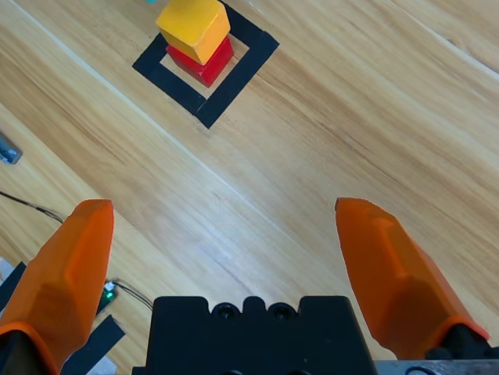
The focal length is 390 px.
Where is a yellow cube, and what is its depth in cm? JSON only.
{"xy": [193, 24], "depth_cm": 29.0}
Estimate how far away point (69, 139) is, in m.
0.394
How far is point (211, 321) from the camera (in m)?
0.078
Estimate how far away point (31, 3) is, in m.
0.406
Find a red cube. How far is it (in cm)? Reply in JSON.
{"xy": [206, 74], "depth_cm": 34.4}
